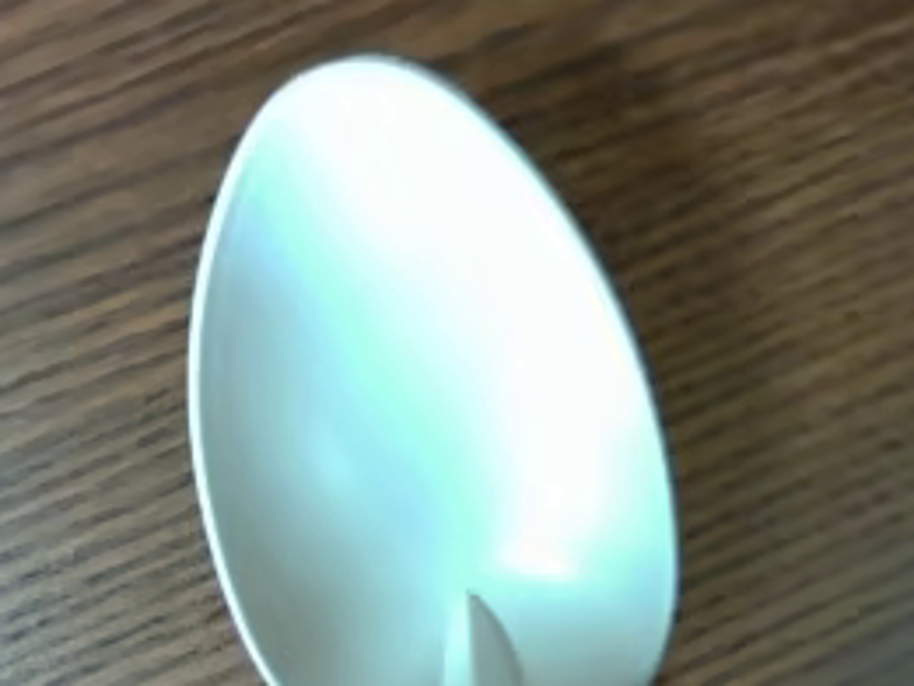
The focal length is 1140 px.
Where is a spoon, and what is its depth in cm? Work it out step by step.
Position in the image: (432, 463)
Opposite edges: (250, 647), (675, 541)
Size in the image = sqrt((675 - 250)^2 + (647 - 541)^2) = 438 px
True size: about 3.7 cm
Depth = focal length * true size / size in the image = 1140 * 3.7 / 438 = 9.6 cm
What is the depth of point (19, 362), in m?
0.10
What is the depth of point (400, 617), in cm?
9.8
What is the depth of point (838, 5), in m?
0.10
